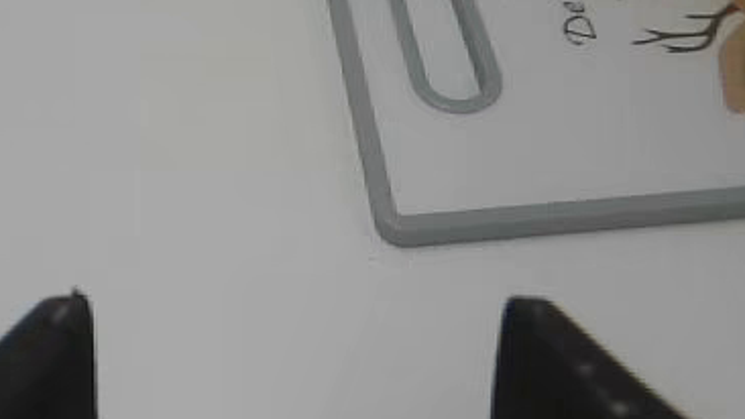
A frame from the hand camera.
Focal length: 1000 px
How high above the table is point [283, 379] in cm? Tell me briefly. Measured up from the table, point [283, 379] is at 0.0 cm.
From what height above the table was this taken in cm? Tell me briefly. The lens's height over the table is 33.6 cm.
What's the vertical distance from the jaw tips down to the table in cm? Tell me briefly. The tool tip's height over the table is 22.3 cm.
